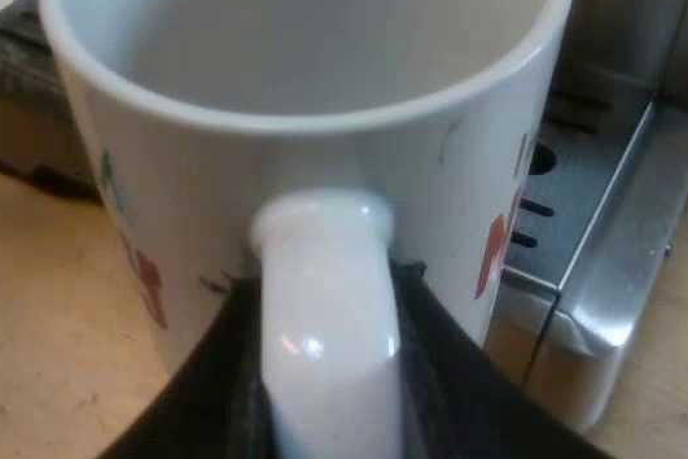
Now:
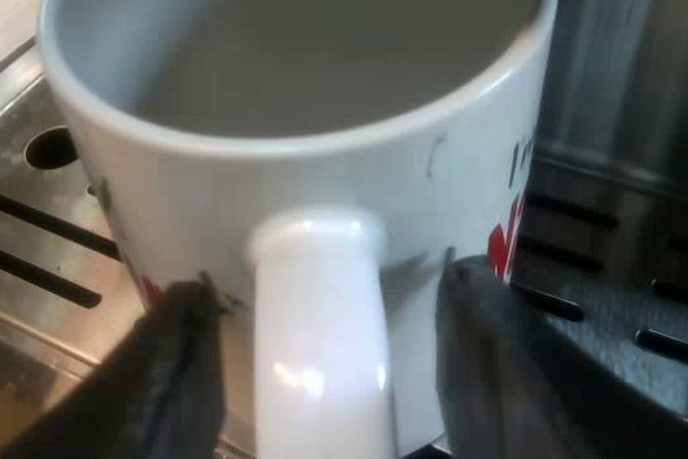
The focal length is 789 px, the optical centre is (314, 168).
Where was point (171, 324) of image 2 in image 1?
on the gripper
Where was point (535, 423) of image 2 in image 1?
on the gripper
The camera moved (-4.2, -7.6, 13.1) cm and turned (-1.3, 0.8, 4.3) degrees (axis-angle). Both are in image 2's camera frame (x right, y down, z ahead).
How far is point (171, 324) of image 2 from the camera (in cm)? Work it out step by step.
Match in image 1: it moves with the camera, so can't triangulate
Depth by eye ≈ 10.8 cm
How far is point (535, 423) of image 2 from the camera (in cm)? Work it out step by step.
Match in image 1: it moves with the camera, so can't triangulate
Depth by eye ≈ 9.0 cm
